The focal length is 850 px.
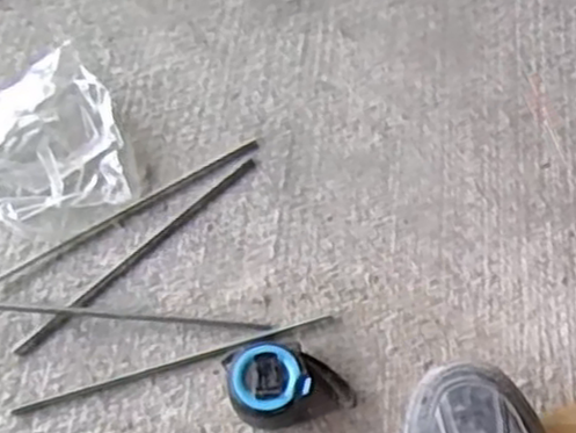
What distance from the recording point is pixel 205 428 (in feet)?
2.131

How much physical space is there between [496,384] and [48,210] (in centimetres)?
40.9

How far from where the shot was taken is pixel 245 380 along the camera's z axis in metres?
0.622

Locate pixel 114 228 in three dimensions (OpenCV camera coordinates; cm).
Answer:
(-15.2, 1.0, 74.2)

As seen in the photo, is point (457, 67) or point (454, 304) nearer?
point (454, 304)

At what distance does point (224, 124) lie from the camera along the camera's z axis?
0.794 metres

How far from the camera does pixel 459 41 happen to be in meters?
0.840

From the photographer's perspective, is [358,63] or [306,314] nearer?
[306,314]

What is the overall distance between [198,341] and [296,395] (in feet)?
0.345

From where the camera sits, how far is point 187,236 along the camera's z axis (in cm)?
73.5

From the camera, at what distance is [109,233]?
74.0cm

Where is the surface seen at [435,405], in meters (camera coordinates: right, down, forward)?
(0.102, 0.130, 0.584)

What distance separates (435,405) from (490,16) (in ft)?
1.446

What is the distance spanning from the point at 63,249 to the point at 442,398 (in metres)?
0.352

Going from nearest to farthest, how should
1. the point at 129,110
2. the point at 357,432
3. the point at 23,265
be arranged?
the point at 357,432, the point at 23,265, the point at 129,110

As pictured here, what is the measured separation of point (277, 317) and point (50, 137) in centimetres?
28.6

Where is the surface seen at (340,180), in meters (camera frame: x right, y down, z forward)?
(0.046, -0.032, 0.754)

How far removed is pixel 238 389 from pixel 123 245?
185 mm

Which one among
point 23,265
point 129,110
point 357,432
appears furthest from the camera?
point 129,110

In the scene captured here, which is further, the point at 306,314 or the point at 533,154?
the point at 533,154

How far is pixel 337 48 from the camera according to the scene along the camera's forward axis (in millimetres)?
837

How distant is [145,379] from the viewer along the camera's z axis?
671 mm

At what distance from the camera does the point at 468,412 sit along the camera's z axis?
0.571 m
